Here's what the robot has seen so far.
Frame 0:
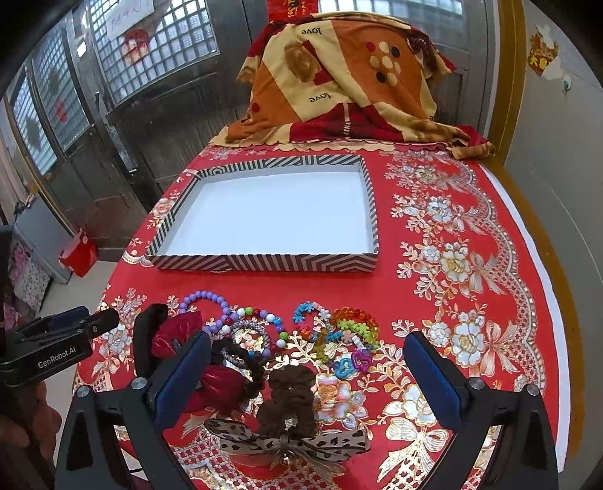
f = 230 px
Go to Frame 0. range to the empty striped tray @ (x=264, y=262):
27.4 cm
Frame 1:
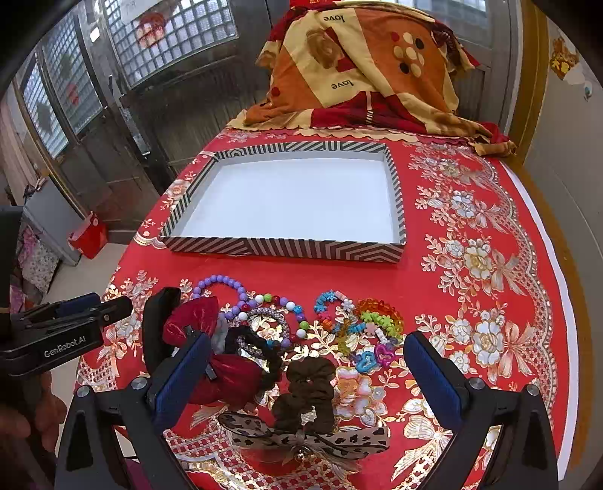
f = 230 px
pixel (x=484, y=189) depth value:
31.4 cm
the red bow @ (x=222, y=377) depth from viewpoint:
17.3 cm
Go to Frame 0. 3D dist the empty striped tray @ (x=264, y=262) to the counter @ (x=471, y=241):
30.1 cm
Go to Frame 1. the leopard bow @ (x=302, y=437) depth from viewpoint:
15.7 cm
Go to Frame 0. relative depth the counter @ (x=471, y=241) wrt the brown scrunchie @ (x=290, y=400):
10.5 cm
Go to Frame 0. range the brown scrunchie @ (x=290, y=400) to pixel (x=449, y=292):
21.7 cm
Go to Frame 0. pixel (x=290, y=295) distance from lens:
27.1 cm
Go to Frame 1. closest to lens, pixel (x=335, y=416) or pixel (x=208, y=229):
pixel (x=335, y=416)
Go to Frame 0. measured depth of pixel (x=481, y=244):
27.7 cm
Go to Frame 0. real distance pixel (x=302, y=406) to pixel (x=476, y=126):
97.8 cm
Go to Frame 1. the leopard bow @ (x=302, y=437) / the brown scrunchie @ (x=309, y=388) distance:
4.6 cm
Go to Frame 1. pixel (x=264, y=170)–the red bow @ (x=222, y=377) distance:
35.0 cm
